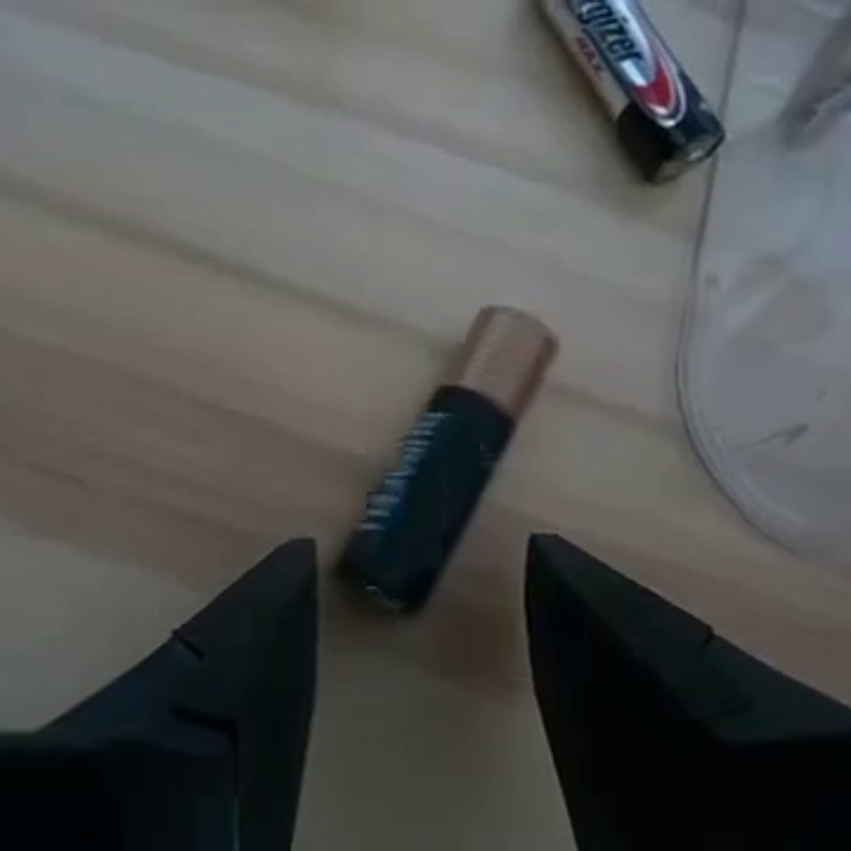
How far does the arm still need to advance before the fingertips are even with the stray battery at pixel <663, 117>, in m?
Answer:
0.054 metres
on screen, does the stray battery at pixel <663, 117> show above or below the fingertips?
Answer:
above
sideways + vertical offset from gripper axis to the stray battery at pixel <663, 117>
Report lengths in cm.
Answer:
4.9 centimetres right, 6.0 centimetres up
